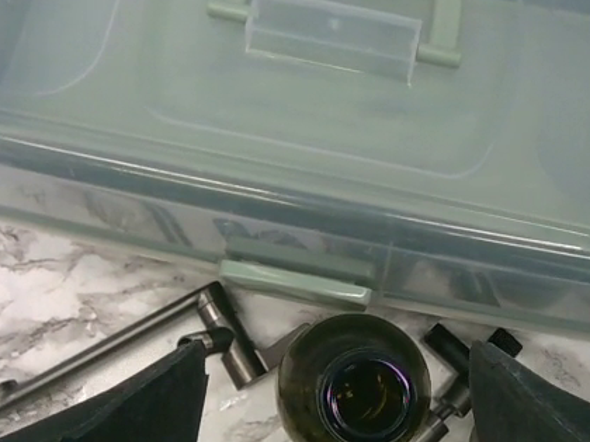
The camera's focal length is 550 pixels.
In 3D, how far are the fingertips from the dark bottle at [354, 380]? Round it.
About 1 centimetre straight-line.

